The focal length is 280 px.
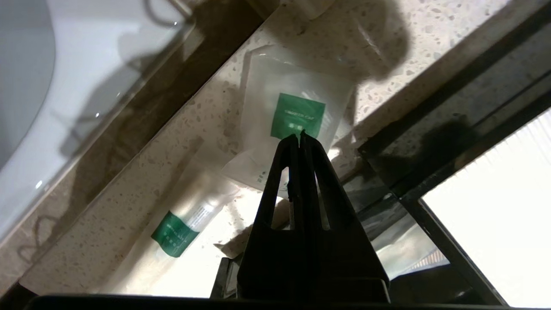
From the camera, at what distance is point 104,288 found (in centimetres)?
23.7

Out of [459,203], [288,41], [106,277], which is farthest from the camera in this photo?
[106,277]

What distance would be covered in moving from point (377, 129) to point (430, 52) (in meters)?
0.05

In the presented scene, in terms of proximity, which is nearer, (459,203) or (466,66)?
(459,203)

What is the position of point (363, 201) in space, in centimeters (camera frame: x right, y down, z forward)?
(6.3, 3.1, 20.4)

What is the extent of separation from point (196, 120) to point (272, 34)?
0.07 meters

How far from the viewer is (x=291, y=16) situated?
0.528ft

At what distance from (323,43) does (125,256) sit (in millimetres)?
216

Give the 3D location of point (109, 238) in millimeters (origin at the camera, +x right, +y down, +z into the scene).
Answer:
(-129, 62, 217)

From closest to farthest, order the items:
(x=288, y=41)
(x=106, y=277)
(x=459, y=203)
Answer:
1. (x=459, y=203)
2. (x=288, y=41)
3. (x=106, y=277)

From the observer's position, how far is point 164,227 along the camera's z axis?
0.20 metres

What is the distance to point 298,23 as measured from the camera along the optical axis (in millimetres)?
162

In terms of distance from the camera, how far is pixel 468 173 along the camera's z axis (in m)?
0.13

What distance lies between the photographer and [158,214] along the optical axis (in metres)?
0.20

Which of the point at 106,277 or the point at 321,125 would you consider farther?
the point at 106,277

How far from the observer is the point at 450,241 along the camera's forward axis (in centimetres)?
14.4

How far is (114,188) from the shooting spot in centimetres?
20.1

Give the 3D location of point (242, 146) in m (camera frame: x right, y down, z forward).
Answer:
(-0.022, -0.009, 0.188)

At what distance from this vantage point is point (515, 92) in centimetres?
13.4

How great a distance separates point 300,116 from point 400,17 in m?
0.08

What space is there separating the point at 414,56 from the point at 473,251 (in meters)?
0.12

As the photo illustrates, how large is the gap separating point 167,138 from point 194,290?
13.7 centimetres

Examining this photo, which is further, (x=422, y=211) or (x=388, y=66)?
(x=388, y=66)
